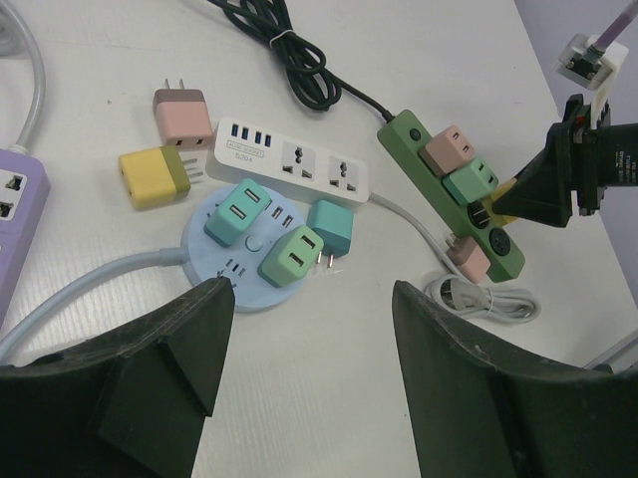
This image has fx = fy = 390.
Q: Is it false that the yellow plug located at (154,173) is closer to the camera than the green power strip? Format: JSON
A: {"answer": "no"}
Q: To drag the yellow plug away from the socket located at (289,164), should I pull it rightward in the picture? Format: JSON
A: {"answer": "no"}
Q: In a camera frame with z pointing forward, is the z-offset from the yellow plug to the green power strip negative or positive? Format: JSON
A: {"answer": "positive"}
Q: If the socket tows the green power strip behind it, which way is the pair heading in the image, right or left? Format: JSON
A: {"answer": "left"}
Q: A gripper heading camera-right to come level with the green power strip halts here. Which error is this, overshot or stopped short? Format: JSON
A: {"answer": "stopped short"}
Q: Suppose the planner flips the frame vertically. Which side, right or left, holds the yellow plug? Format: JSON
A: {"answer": "left"}
